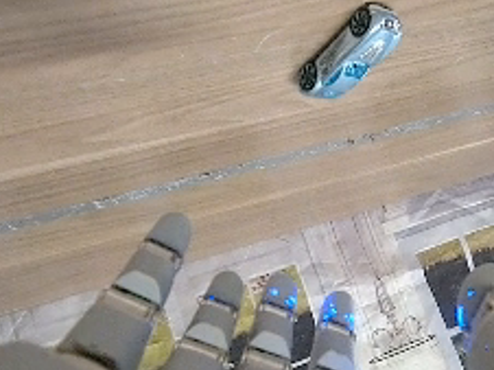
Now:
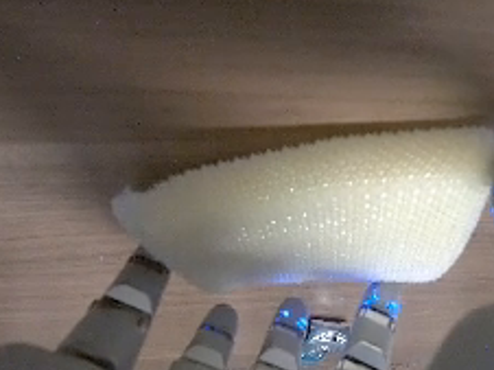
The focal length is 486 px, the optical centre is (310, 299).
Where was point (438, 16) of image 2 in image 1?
out of view
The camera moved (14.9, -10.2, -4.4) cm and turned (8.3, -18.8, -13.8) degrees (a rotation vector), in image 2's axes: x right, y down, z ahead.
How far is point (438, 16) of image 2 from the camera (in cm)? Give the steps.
Same point in image 1: out of view, so can't triangulate
Depth ≈ 9.9 cm
